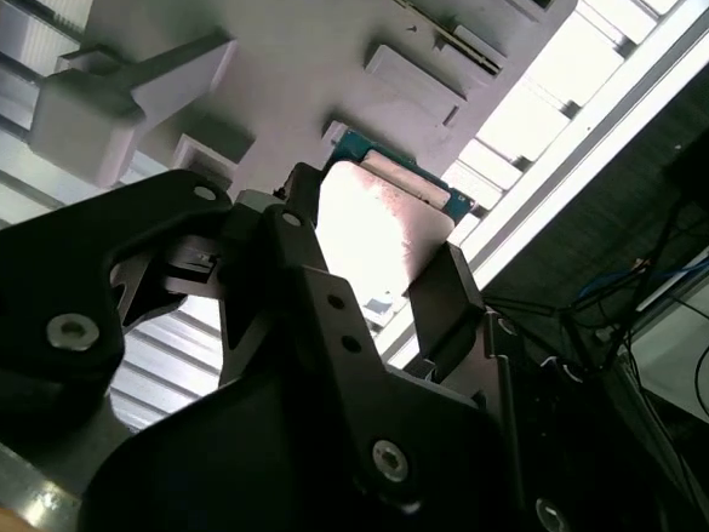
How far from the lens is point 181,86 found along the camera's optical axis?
0.208 meters

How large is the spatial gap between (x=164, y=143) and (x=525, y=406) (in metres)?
0.269

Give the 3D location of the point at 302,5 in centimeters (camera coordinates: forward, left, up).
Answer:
(24.4, 2.7, 13.5)

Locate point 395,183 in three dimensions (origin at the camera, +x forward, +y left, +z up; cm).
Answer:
(14.0, -1.2, 2.4)

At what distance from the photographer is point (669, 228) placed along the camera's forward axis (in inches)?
44.80

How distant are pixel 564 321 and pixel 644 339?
0.632ft

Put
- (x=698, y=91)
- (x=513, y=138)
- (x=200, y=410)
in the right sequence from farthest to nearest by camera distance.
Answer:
(x=698, y=91) → (x=513, y=138) → (x=200, y=410)

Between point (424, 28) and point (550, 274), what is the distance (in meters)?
1.164

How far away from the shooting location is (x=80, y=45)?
0.265 meters

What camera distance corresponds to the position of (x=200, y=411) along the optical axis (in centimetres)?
6.8

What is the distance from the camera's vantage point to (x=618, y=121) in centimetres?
27.3

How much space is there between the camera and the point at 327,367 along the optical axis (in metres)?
0.074

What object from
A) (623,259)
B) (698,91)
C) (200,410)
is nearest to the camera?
(200,410)

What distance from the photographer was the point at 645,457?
0.093 metres

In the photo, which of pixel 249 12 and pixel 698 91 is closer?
pixel 249 12

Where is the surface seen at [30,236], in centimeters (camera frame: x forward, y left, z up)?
(7.5, 5.2, 0.5)

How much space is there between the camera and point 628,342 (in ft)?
3.959

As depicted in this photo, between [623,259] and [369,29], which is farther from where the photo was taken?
[623,259]

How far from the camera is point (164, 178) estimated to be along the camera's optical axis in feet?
0.344

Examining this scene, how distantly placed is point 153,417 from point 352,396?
42.8cm

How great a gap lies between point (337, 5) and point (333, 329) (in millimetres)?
217

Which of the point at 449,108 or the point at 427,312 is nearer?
the point at 427,312

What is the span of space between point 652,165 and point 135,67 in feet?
4.066
